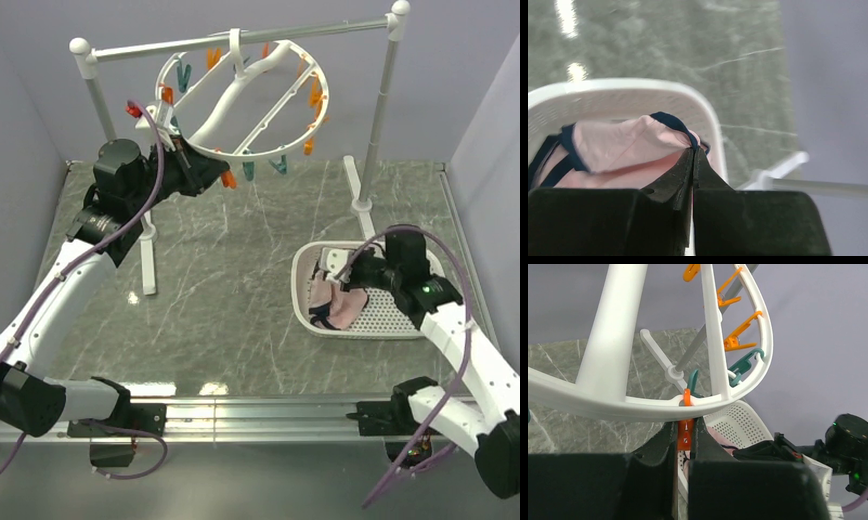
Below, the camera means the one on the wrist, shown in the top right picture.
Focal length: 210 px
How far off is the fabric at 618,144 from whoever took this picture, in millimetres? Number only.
204
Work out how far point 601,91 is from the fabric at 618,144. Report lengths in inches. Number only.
2
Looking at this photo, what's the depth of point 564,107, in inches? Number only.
8
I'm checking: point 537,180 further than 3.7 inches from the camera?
yes
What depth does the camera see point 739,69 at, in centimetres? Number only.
46
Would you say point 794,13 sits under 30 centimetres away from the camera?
no
